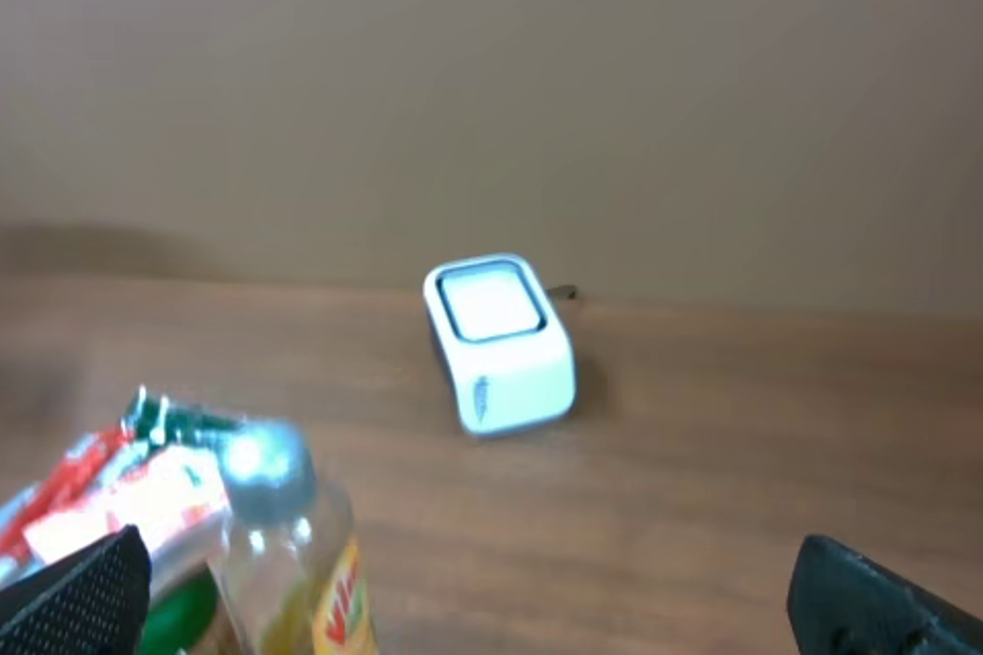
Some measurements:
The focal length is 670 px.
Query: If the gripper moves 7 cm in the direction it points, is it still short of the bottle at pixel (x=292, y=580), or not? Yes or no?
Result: Yes
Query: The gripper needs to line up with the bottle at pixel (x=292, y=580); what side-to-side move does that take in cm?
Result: Left by 6.4 cm
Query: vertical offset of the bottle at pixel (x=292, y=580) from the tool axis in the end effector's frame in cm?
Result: Down by 11.1 cm
